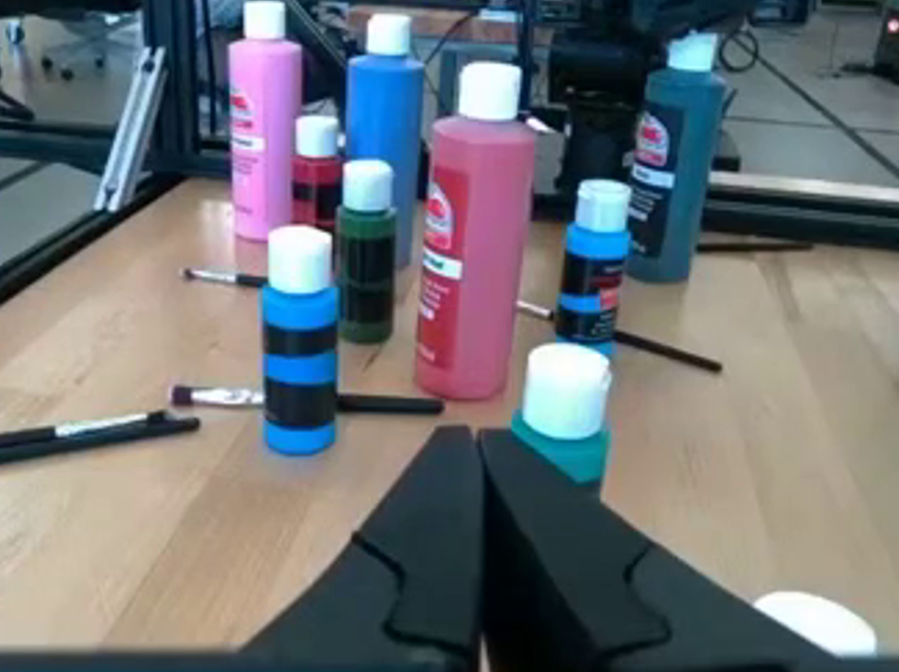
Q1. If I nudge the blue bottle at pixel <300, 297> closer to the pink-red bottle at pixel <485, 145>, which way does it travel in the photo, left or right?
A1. right

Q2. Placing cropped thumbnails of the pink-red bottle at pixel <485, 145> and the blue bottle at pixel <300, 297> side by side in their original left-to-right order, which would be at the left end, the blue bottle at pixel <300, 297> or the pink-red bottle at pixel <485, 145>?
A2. the blue bottle

